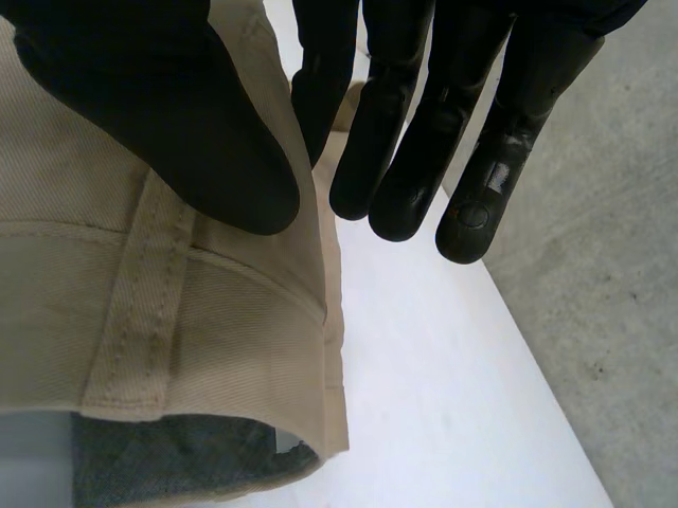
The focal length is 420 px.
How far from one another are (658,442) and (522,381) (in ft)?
0.611

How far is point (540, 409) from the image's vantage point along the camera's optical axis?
1.905ft

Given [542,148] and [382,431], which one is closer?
[382,431]

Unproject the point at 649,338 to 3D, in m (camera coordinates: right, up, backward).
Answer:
(0.436, -0.122, -0.572)

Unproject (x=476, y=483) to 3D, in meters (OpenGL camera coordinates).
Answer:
(0.127, -0.210, -0.373)

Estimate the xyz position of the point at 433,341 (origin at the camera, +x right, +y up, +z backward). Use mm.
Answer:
(108, -100, -458)

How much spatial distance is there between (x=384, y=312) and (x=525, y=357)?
0.351 m

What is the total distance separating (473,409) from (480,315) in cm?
18.1

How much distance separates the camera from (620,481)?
1.894 ft

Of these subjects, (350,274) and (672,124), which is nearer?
(350,274)

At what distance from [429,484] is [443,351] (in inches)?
6.26

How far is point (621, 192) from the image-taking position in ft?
2.009

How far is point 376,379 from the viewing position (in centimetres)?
35.5

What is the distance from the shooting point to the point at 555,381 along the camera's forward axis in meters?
0.643

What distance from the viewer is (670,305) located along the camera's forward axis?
1.845 feet

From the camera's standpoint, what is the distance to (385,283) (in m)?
0.449

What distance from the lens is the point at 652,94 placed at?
0.599 meters

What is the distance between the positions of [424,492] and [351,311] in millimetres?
154

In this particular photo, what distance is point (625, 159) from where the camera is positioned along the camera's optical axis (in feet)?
2.010

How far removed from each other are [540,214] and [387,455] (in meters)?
0.522
